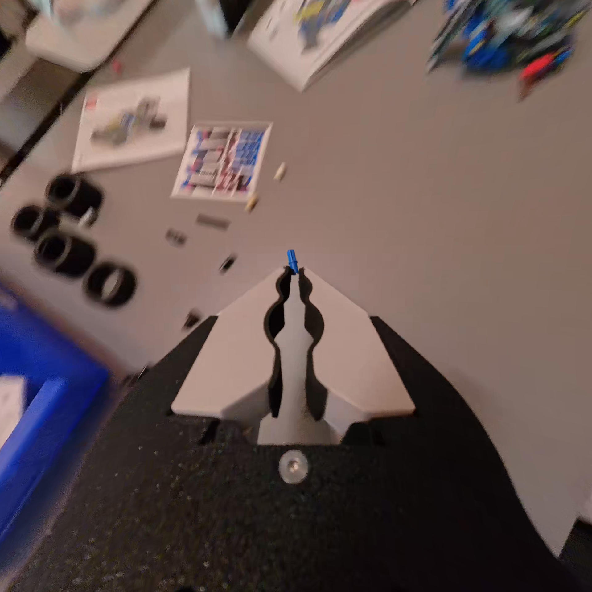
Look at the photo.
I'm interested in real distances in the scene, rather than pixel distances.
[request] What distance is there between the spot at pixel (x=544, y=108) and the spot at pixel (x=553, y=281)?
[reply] 14.2 cm
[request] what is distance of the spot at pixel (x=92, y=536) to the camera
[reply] 4.1 cm
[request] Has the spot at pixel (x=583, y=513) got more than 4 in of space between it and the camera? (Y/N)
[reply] Y
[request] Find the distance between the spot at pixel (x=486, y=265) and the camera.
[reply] 17.9 cm
